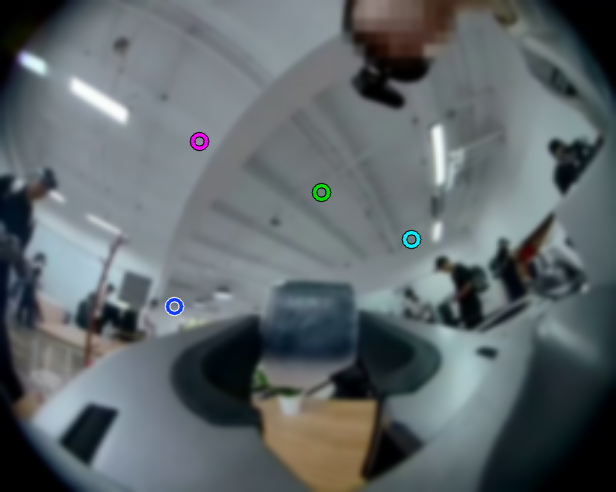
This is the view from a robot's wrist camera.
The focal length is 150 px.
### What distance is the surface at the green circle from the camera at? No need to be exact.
10 ft from the camera.

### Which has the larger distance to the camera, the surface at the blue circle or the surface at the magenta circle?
I think the surface at the blue circle.

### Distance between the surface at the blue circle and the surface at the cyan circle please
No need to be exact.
Roughly 30 ft in a straight line.

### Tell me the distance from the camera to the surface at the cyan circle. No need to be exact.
Approximately 15 ft.

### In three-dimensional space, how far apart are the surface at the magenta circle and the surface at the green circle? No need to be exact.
It's about 8 ft.

